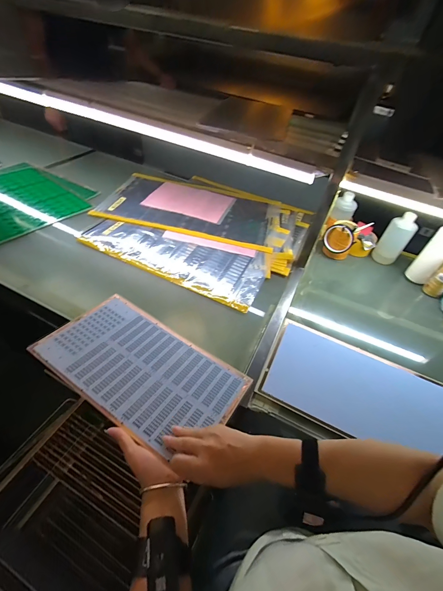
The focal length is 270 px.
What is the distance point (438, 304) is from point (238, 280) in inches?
23.80

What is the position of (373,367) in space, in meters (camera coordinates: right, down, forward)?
(0.379, 0.181, 0.671)

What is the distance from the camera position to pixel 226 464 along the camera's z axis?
0.364 m

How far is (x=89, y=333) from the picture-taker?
57.9cm

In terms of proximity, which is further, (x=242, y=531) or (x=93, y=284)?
(x=93, y=284)

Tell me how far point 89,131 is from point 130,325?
142.6cm

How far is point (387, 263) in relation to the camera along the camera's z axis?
978 millimetres

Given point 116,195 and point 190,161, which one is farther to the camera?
point 190,161

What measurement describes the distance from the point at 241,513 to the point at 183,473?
11.04 inches

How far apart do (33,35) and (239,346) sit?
65.03 inches

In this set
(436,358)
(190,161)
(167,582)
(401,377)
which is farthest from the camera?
(190,161)

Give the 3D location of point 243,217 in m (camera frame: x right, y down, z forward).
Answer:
(0.078, -0.277, 0.956)

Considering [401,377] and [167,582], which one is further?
[401,377]

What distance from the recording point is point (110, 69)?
5.241 feet

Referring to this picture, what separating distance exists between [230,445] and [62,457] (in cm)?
57.6

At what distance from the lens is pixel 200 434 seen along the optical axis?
396mm

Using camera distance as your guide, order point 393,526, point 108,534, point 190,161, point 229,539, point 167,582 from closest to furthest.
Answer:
point 167,582 < point 393,526 < point 229,539 < point 108,534 < point 190,161

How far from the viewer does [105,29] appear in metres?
1.452

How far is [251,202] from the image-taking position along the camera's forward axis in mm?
1018

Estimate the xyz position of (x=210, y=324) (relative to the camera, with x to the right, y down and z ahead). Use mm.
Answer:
(-29, 77, 719)

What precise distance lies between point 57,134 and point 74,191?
735mm

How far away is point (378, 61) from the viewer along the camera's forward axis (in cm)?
64.9

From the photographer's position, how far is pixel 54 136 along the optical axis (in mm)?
1461
